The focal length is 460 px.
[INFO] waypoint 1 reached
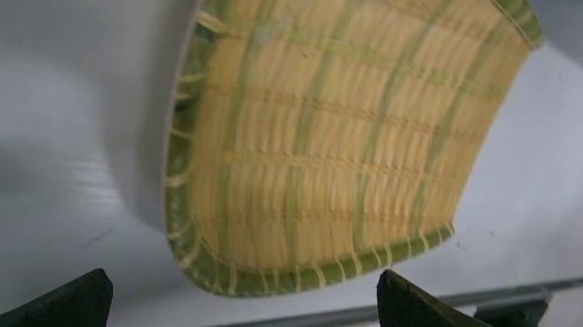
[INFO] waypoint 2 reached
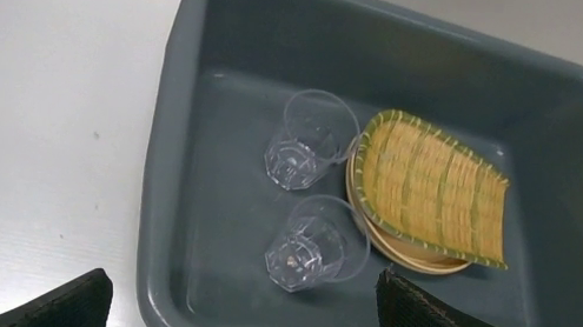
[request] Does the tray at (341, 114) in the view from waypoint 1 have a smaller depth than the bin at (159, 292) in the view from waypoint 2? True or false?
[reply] true
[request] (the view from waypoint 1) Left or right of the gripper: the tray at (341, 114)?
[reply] right
